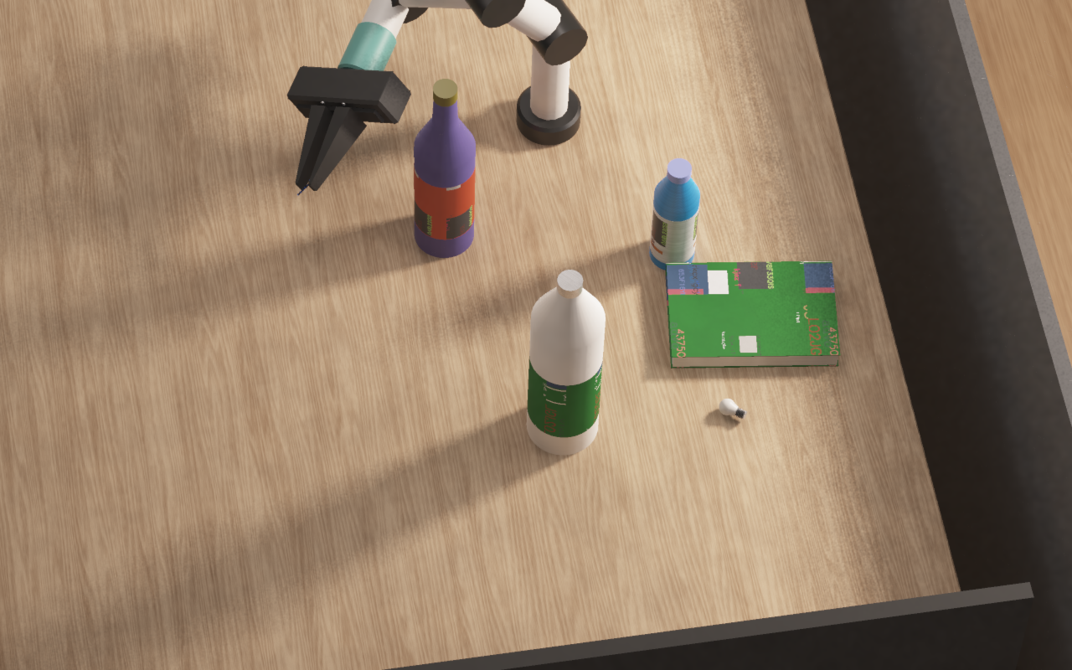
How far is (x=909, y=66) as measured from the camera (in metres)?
5.244

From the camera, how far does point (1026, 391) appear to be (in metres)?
4.821

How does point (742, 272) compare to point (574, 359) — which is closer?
point (574, 359)

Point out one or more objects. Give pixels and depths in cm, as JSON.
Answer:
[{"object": "book", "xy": [752, 314], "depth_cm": 491.9}, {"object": "bulb", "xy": [731, 409], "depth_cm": 485.0}]

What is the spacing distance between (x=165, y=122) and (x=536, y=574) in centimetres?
82.1

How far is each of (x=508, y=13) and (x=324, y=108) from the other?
0.965ft

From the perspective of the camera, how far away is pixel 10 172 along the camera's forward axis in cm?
504.5

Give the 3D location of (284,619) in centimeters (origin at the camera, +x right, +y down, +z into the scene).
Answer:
(-29.8, 33.7, 468.8)

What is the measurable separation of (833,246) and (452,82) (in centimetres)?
57.1

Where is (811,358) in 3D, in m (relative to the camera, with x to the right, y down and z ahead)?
(0.342, 0.029, 4.895)

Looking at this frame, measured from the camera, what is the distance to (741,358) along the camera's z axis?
16.043 feet

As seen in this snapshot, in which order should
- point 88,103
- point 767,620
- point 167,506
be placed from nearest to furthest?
point 767,620 → point 167,506 → point 88,103

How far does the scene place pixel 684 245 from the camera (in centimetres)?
494.2

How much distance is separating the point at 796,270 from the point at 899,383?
0.198 m

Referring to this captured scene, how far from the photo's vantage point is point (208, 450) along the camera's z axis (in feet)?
15.805

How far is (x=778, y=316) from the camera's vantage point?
491.8 cm

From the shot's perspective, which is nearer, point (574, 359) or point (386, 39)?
point (574, 359)

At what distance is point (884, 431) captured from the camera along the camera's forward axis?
4.857m
